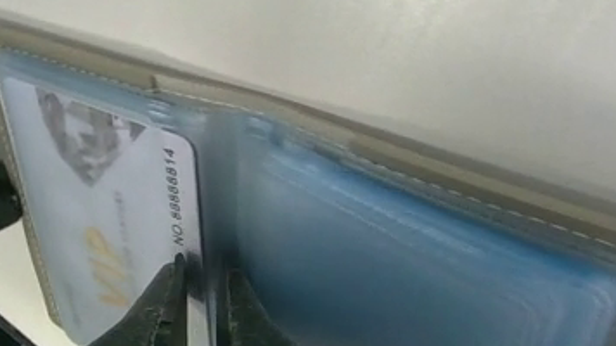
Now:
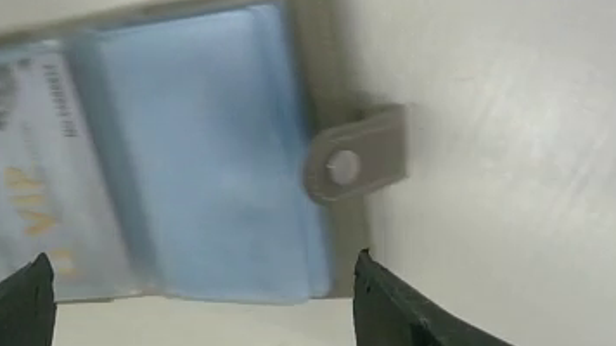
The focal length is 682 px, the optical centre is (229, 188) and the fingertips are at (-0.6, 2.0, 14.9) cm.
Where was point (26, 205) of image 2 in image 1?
[105, 274]
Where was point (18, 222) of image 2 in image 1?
[93, 284]
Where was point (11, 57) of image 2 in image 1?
[119, 111]
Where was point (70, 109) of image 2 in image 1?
[183, 213]
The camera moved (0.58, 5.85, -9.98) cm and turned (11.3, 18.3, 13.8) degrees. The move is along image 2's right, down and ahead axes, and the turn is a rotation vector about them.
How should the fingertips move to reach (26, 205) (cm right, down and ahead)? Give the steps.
Match in image 1: (105, 274)
Lens distortion: small
Without the rotation = (105, 274) rotated by (-11.3, -18.3, -13.8) degrees = (-107, 497)
Shift in y = 497 - 205 = 292 px
Pixels from centre = 497 - 188 = 309 px
Depth = (focal length · move down - pixels from centre · move ahead) / shift = (682 · 5.85 - 309 · (-9.98)) / 292 = (3989.7 - (-3083.82)) / 292 = 7073.52 / 292 = 24.2 cm
Right of the camera = (x - centre x) · depth / focal length = (26 - 229) · 24.2 / 682 = -7.2 cm
Down from the camera = (y - centre y) · depth / focal length = (205 - 188) · 24.2 / 682 = 0.6 cm
From the fingertips = (right, down, depth) - fingertips = (-7.2, 0.6, 24.2) - (-0.6, 2.0, 14.9) = (-6.6, -1.4, 9.3) cm
If I closed now, would that point be between the fingertips? no
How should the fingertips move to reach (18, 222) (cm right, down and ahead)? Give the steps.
Match in image 1: (93, 284)
Lens distortion: small
Without the rotation = (93, 284) rotated by (-11.3, -18.3, -13.8) degrees = (-121, 514)
Shift in y = 514 - 222 = 292 px
Pixels from centre = 514 - 188 = 326 px
Depth = (focal length · move down - pixels from centre · move ahead) / shift = (682 · 5.85 - 326 · (-9.98)) / 292 = (3989.7 - (-3253.48)) / 292 = 7243.18 / 292 = 24.8 cm
Right of the camera = (x - centre x) · depth / focal length = (18 - 229) · 24.8 / 682 = -7.7 cm
Down from the camera = (y - centre y) · depth / focal length = (222 - 188) · 24.8 / 682 = 1.2 cm
From the fingertips = (right, down, depth) - fingertips = (-7.7, 1.2, 24.8) - (-0.6, 2.0, 14.9) = (-7.1, -0.8, 9.9) cm
If I closed now, would that point be between the fingertips? no
